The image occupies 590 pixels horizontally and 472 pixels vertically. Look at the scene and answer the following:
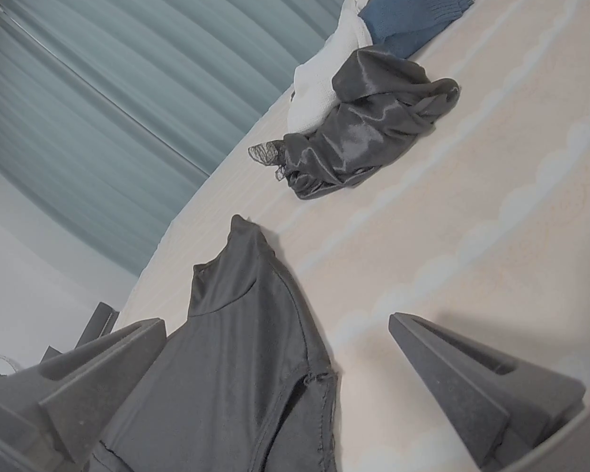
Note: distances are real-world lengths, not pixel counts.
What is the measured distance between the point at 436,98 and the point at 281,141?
0.591 feet

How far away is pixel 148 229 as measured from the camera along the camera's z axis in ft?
6.347

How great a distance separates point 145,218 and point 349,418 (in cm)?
216.7

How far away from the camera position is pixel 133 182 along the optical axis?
162.2cm

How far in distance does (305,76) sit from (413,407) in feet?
1.028

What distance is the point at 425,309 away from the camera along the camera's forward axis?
0.120 m

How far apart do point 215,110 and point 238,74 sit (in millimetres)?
268

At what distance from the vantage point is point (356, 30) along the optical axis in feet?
0.713

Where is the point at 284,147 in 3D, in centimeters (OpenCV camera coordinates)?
(-1.2, -10.7, 28.7)

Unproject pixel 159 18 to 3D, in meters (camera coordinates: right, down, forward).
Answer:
(-0.762, -1.228, 0.936)

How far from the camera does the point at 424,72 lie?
0.173 m

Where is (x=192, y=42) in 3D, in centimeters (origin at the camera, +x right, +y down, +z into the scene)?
(-57.1, -109.1, 105.8)

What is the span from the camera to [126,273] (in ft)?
7.382

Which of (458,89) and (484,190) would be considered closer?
(484,190)

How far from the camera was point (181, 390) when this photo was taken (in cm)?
24.1

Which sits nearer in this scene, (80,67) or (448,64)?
(448,64)

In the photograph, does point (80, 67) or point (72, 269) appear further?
point (72, 269)

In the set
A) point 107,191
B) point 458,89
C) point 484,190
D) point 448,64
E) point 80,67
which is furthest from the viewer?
point 107,191

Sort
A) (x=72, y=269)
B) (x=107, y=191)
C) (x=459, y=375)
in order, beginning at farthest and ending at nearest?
(x=72, y=269), (x=107, y=191), (x=459, y=375)

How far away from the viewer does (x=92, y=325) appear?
1796mm

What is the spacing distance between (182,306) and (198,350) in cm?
16.7

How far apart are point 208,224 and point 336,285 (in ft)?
1.628

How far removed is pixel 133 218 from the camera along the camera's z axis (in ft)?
6.042
